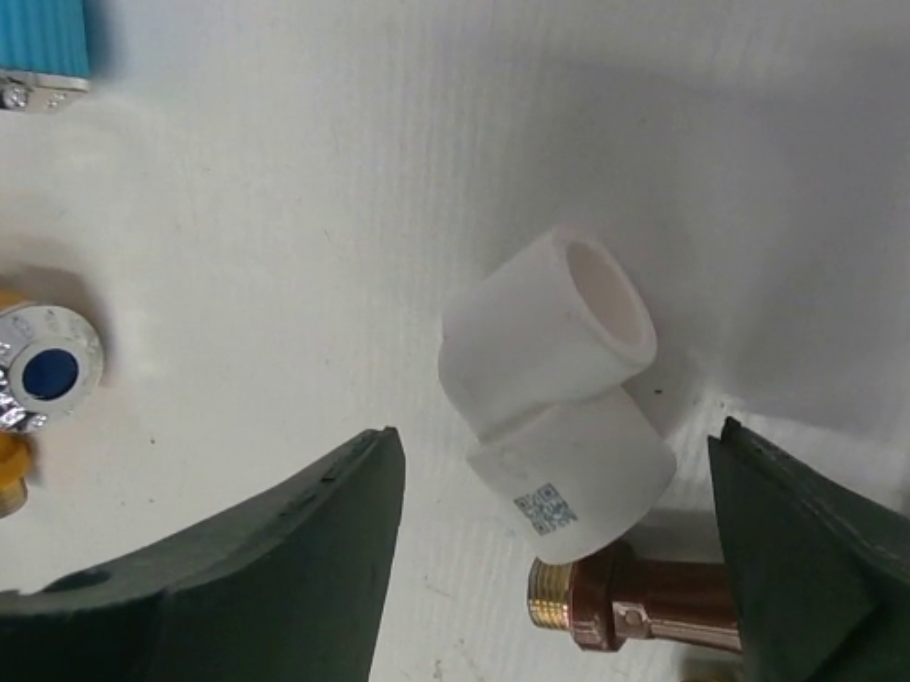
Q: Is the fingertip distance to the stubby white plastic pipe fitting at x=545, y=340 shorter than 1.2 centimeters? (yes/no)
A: No
